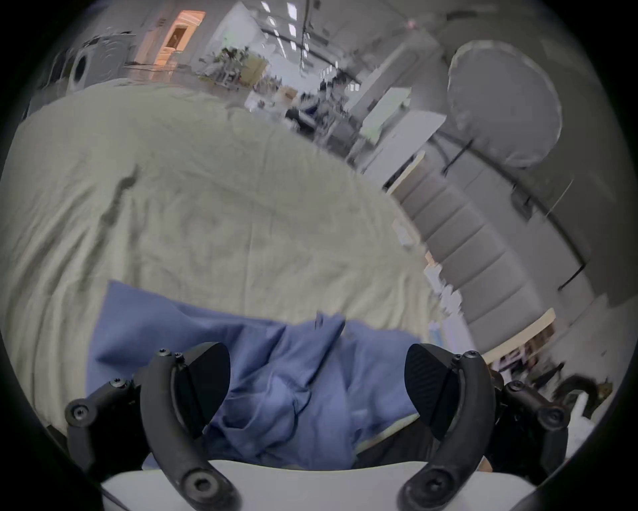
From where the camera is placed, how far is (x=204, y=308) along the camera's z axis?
157 millimetres

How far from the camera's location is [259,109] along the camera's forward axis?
3065 millimetres

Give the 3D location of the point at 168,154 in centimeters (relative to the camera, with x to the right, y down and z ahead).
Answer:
(-26.3, -17.8, 23.3)

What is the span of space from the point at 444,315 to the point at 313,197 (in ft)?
1.904

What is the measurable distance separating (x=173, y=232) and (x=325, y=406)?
25.2 cm

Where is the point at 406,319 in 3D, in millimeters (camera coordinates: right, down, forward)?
(192, 140, 376)

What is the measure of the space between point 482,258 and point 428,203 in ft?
1.432

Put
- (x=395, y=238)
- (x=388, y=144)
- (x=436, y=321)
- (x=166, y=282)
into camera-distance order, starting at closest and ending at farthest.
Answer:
1. (x=166, y=282)
2. (x=436, y=321)
3. (x=395, y=238)
4. (x=388, y=144)

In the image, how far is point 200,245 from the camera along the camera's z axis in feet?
0.631

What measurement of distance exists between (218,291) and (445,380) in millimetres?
199

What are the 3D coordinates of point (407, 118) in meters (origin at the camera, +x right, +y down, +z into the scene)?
(1.654, -2.560, 2.697)

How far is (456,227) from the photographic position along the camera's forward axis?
0.761 meters

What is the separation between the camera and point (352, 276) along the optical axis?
1.145 feet

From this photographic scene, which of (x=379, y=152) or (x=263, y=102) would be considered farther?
(x=263, y=102)

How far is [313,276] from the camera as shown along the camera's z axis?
0.927ft

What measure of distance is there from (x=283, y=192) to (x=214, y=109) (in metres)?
0.493

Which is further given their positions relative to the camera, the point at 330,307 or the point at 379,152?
the point at 379,152

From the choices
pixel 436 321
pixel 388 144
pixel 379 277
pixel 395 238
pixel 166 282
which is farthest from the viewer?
pixel 388 144

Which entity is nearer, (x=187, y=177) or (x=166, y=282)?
(x=166, y=282)

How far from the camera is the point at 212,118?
1.370 feet

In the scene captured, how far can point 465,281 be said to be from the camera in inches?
26.40

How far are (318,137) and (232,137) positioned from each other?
13.242 feet

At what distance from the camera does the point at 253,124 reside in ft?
1.863
